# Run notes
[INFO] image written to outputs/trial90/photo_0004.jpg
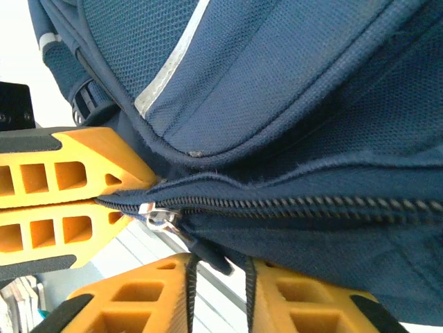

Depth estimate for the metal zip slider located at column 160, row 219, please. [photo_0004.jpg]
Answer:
0.097 metres.
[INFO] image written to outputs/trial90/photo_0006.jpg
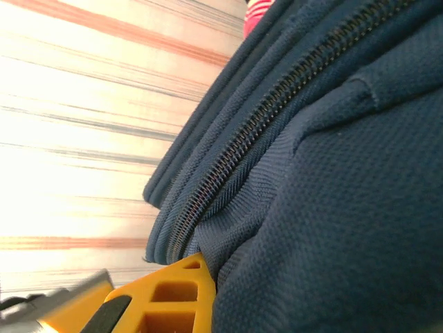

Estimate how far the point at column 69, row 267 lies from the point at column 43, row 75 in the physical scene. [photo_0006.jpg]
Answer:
0.450 metres.
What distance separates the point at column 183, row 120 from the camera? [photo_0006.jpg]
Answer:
0.694 metres.
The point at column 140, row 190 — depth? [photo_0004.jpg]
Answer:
0.104 metres.
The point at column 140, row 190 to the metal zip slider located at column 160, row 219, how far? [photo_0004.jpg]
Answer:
0.015 metres.
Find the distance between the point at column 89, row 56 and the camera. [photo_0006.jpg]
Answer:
0.579 metres.
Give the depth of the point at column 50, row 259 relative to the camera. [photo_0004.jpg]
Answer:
0.099 metres.
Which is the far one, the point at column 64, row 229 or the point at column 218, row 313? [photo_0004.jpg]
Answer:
The point at column 218, row 313.
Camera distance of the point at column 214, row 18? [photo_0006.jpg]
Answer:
0.665 metres.
